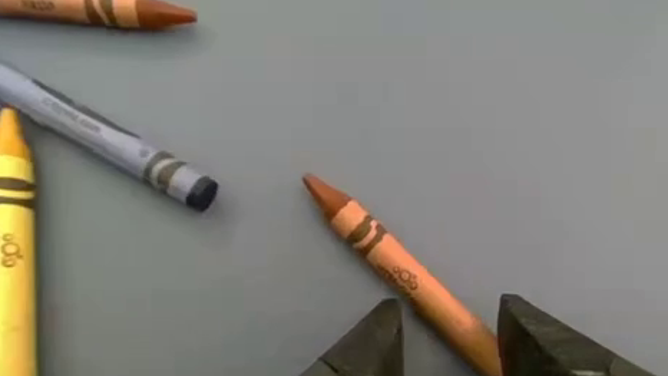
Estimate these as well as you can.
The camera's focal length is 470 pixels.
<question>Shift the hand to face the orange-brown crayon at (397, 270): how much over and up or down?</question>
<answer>1.2 centimeters to the left / 1.2 centimeters up.</answer>
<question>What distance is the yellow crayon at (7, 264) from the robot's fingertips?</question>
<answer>9.2 centimeters.</answer>
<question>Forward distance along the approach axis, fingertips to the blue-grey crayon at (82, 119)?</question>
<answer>1.3 centimeters.</answer>
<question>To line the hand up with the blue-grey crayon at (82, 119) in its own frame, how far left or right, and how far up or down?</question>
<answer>8.3 centimeters to the left / 4.6 centimeters up.</answer>
